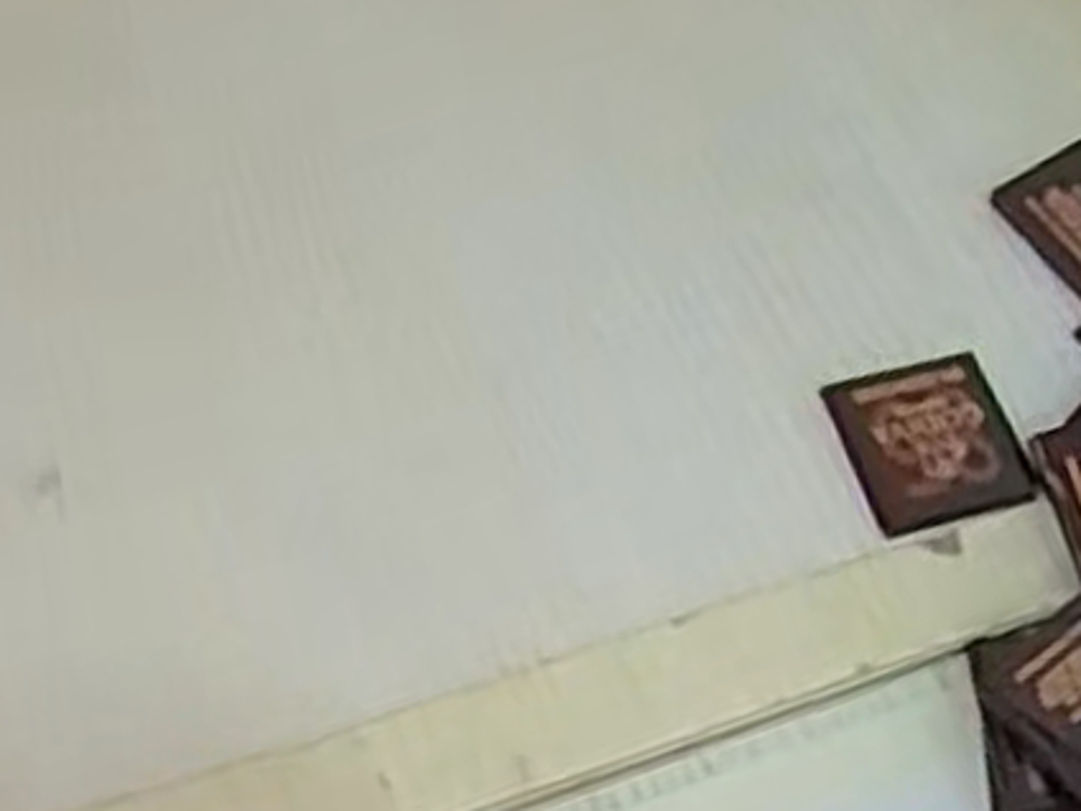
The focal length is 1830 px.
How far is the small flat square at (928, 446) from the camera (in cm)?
36.8
